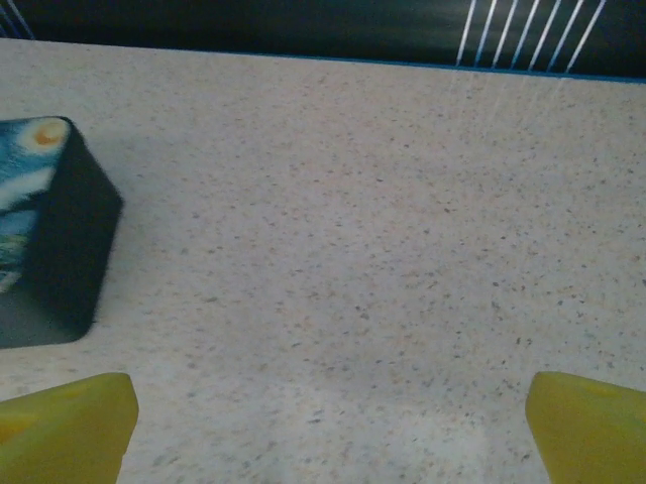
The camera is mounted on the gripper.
Q: Next, the distance between the spot at (31, 327) and the spot at (78, 175). Measure in mm. Reply in plain English.
A: As the crow flies, the spot at (31, 327) to the spot at (78, 175) is 95 mm.
Q: Work out which of the spot at (312, 142) and the spot at (379, 56) is closer to the camera. Reply in plain English.
A: From the camera's viewpoint, the closer of the spot at (312, 142) and the spot at (379, 56) is the spot at (312, 142).
Q: What is the depth value of the spot at (170, 294) (mm)? Reply in plain English.
A: In this image, the depth of the spot at (170, 294) is roughly 266 mm.
Q: For this image, determine the depth of the spot at (31, 327). Measure in mm. Reply in plain English.
A: The range from the camera to the spot at (31, 327) is 223 mm.
Q: Roughly how far is the spot at (170, 294) from the spot at (180, 449) in the actual scene (mm)? Reply in plain English.
A: Taking depth into account, the spot at (170, 294) and the spot at (180, 449) are 97 mm apart.
Q: does the camera sit more than 410 mm from the spot at (78, 175)
Answer yes or no.
A: No.
Q: how far away is the spot at (280, 320) from the camera in this shot
Measure in mm. Reply in plain English.
A: The spot at (280, 320) appears at a camera distance of 253 mm.
Q: I need to know: is the spot at (180, 449) over 87 mm from the camera? Answer yes or no.
A: Yes.
